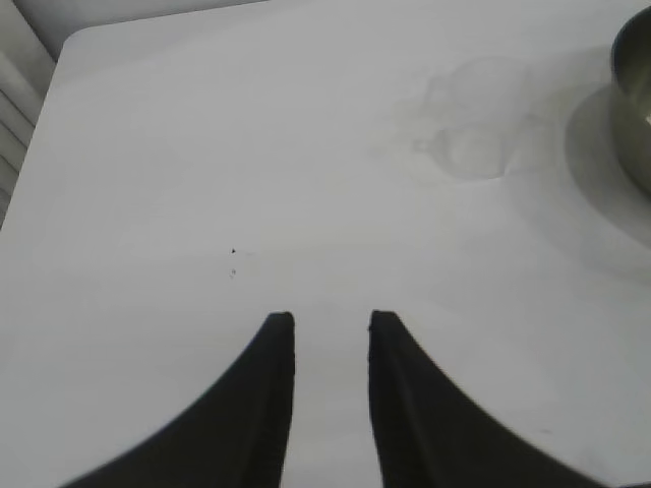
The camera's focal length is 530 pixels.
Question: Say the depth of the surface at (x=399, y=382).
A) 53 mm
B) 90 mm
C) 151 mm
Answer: B) 90 mm

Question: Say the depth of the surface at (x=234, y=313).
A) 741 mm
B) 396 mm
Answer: B) 396 mm

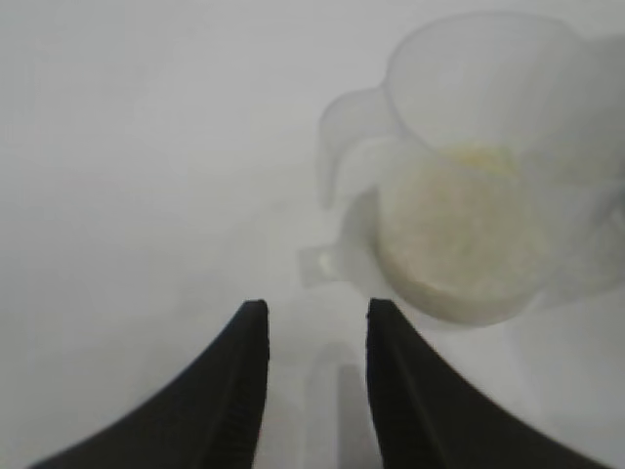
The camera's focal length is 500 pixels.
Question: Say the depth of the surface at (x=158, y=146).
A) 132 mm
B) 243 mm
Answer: B) 243 mm

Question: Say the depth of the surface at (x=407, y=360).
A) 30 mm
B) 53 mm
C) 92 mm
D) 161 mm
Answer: C) 92 mm

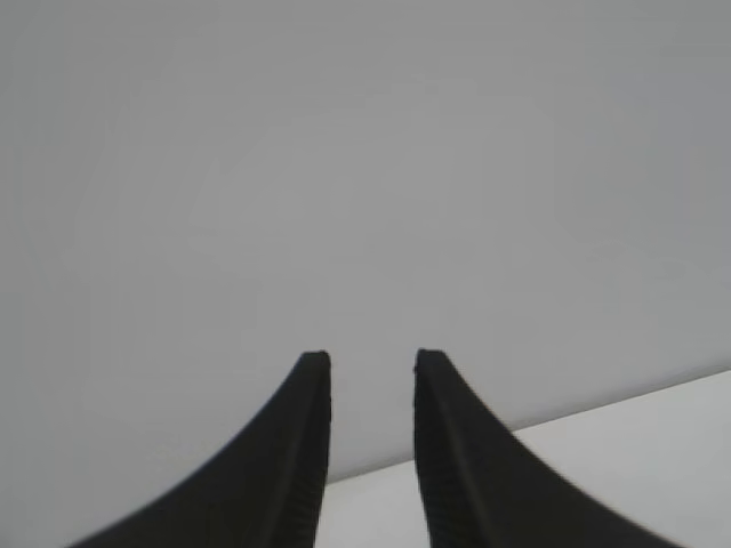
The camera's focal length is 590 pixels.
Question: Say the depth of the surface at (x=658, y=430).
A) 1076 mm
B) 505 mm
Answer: B) 505 mm

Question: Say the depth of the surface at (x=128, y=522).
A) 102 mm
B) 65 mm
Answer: B) 65 mm

